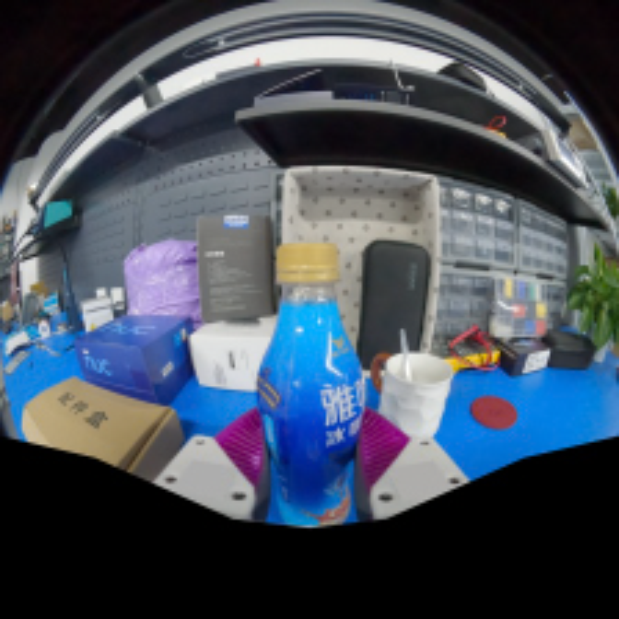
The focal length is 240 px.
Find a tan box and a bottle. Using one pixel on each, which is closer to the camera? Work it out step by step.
Tan box: pixel (139, 437), depth ≈ 16.1 cm
Bottle: pixel (310, 377), depth ≈ 9.2 cm
Depths: 9.2 < 16.1
Closer to the camera: bottle
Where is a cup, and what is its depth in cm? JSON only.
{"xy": [415, 404], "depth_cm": 21.8}
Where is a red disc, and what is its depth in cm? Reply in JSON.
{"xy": [490, 410], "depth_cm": 26.3}
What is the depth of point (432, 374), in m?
0.264
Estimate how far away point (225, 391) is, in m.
0.365
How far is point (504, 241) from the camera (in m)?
0.399
